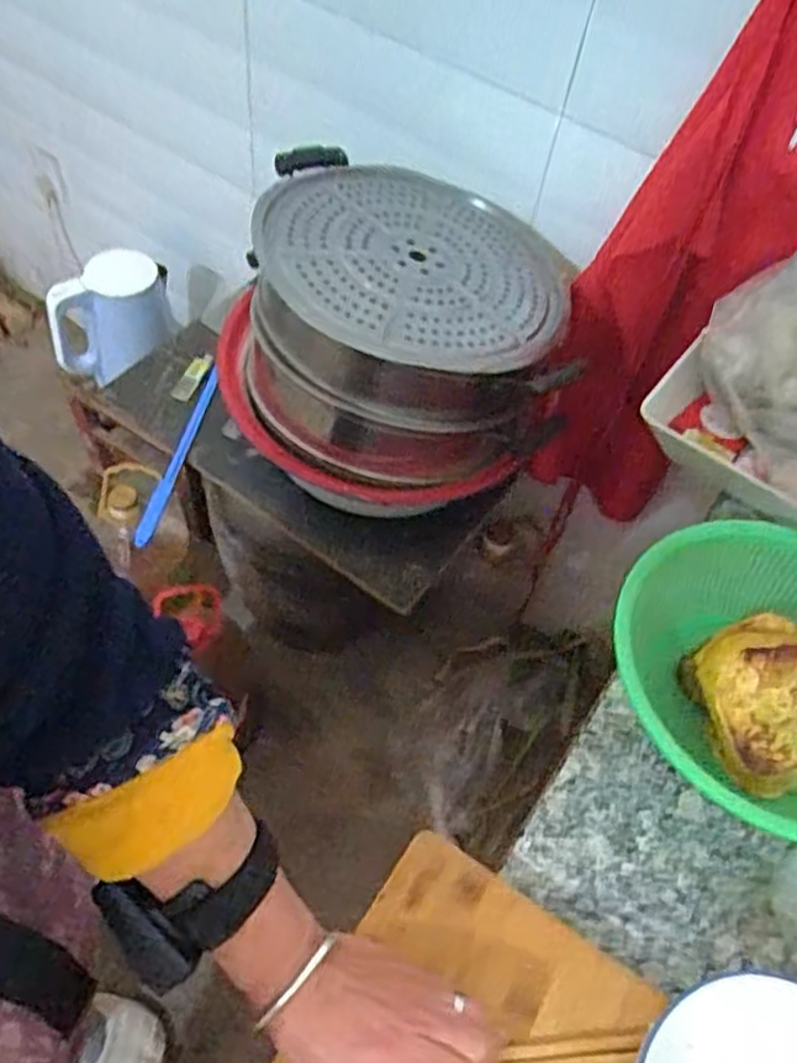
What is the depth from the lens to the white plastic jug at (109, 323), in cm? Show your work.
Edges: (108, 249), (107, 386)
Physical span parallel to the image plane ≈ 20.3 cm
Apparent span = sqrt((108 - 107)^2 + (386 - 249)^2) = 137 px
Focal length ≈ 780 px
Depth = focal length * physical span / apparent span = 780 * 20.3 / 137 = 115.6 cm
